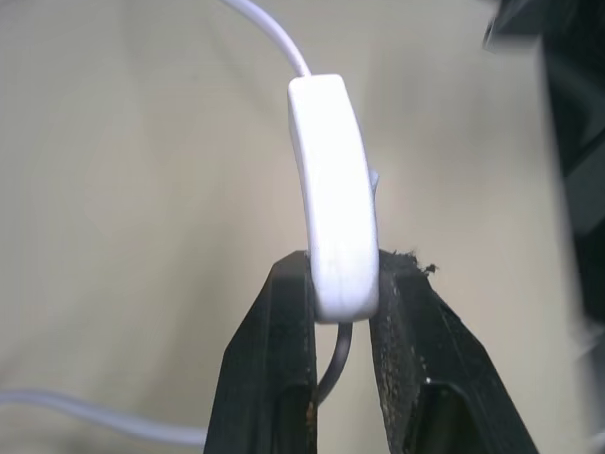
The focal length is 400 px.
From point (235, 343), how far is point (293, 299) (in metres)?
0.013

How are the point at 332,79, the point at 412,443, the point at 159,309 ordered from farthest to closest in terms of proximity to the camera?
1. the point at 159,309
2. the point at 332,79
3. the point at 412,443

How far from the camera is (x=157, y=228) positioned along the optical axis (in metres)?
0.185

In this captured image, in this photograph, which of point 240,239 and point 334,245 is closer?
point 334,245

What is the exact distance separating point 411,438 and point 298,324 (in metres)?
0.027

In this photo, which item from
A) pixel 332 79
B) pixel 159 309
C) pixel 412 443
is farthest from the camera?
pixel 159 309

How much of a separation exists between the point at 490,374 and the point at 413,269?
23mm

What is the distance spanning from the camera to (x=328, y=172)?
83 mm

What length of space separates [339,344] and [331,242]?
0.024 m

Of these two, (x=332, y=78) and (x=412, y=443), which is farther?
(x=332, y=78)

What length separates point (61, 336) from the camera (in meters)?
0.149

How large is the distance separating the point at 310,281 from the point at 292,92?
4.6 centimetres

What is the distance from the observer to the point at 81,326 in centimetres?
15.3

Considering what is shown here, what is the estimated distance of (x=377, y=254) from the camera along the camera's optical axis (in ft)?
0.263

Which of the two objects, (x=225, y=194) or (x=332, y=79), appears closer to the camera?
(x=332, y=79)

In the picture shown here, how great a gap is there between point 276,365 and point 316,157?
44mm

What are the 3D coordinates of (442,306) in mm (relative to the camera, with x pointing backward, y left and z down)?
(-71, -25, 14)

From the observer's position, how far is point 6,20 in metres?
0.224

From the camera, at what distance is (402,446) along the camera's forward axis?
68mm

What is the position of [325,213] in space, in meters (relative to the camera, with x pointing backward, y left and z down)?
(-0.082, -0.005, -0.003)

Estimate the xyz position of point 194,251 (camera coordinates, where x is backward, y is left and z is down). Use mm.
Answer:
(-184, 50, 11)

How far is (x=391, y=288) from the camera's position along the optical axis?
0.240ft

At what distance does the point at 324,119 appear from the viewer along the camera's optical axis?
89 mm
